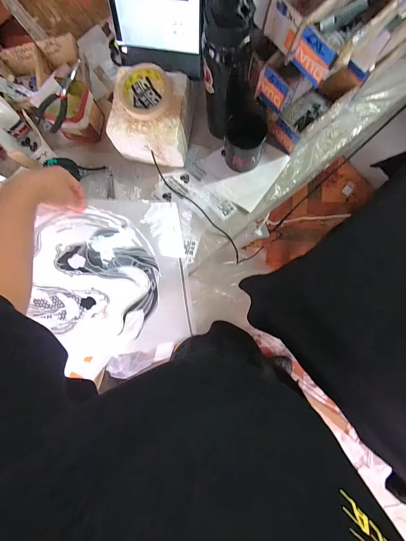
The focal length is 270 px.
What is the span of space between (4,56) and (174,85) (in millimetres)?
406

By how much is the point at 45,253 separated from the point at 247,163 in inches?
16.77

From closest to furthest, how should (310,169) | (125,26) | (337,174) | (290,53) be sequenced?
(290,53) → (125,26) → (310,169) → (337,174)

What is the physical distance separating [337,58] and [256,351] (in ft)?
1.579

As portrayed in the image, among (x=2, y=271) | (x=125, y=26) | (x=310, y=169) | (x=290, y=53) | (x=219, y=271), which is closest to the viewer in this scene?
(x=2, y=271)

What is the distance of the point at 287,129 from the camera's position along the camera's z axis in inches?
21.07

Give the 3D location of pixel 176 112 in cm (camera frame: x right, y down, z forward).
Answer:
(-4.9, -29.5, 50.2)

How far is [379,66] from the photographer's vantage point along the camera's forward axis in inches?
20.76

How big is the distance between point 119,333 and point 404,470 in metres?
0.536

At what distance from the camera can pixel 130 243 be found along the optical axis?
549mm

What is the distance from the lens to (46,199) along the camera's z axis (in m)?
0.400

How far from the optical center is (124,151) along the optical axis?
1.840 feet

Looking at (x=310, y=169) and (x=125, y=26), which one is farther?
(x=310, y=169)

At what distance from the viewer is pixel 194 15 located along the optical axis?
17.31 inches

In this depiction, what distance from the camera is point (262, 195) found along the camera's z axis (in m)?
0.581

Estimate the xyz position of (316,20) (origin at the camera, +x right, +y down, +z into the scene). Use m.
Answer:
(0.157, -0.346, 0.374)

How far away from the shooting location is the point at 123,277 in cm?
53.7

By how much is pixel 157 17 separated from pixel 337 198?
110.2 centimetres

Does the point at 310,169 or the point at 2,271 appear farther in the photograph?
the point at 310,169

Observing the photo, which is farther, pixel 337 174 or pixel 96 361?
pixel 337 174

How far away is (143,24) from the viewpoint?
462mm

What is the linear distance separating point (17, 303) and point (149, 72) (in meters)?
0.466

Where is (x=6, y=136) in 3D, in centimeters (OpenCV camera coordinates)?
(-42.2, -28.9, 58.0)
